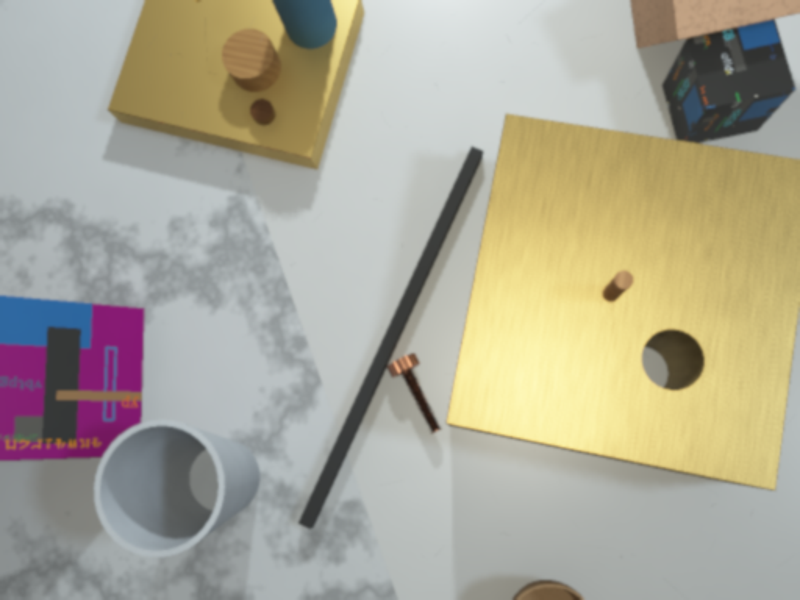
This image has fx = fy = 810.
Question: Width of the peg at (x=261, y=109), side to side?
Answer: 0.6 inches

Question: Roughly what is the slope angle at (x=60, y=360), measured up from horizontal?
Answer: 46 deg

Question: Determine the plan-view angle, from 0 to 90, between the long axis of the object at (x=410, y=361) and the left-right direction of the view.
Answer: 63 deg

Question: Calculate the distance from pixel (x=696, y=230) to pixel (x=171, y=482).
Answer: 12.8 inches

